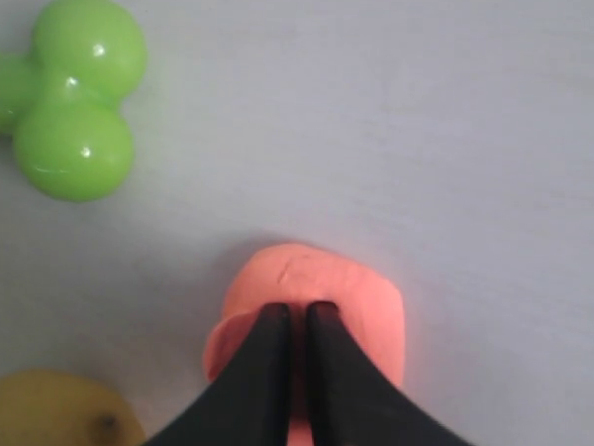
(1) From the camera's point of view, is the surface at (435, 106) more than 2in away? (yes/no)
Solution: yes
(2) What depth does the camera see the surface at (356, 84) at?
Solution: 13cm
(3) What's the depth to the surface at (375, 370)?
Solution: 9cm
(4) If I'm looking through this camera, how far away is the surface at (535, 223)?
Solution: 12cm
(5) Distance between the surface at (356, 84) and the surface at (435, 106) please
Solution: 2cm
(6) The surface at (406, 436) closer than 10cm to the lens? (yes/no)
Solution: yes
